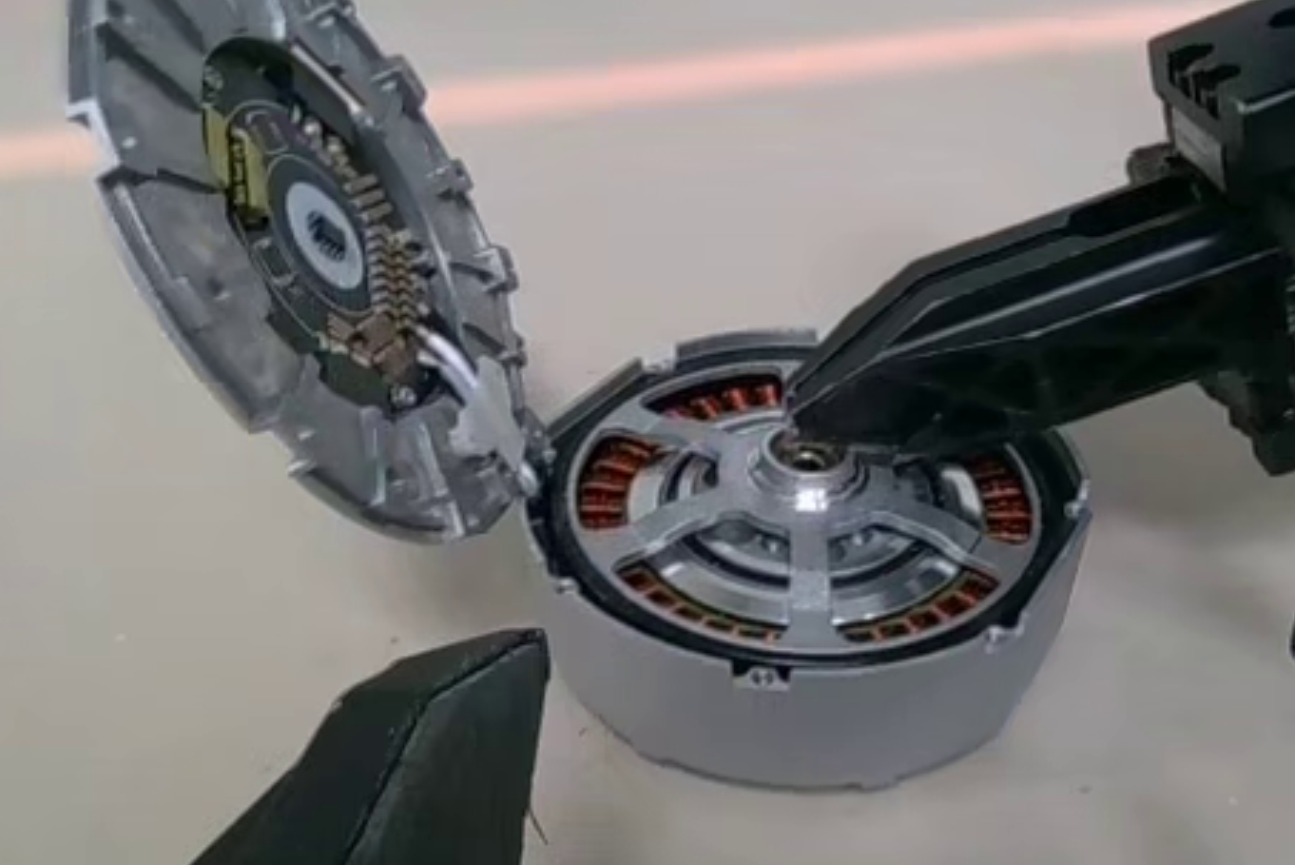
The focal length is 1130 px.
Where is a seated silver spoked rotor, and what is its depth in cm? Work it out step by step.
Location: (805, 529)
Edges: (542, 488), (1050, 641)
Size in the image = sqrt((1050 - 542)^2 + (641 - 488)^2) = 531 px
Real size: about 8.0 cm
Distance from the camera = focal length * real size / size in the image = 1130 * 8.0 / 531 = 17.0 cm
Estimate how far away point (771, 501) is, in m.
0.170
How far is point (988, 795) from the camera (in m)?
0.170
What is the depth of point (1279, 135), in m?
0.142
